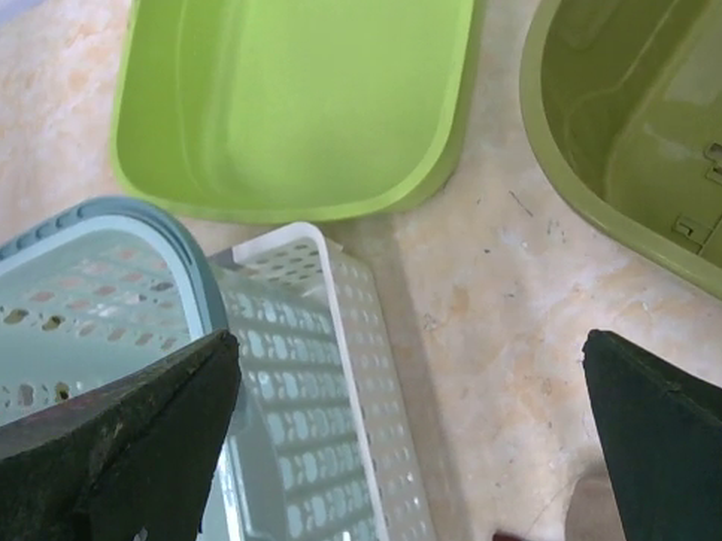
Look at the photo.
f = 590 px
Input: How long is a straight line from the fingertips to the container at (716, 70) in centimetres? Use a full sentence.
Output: The distance separating the container at (716, 70) from the fingertips is 29.3 cm.
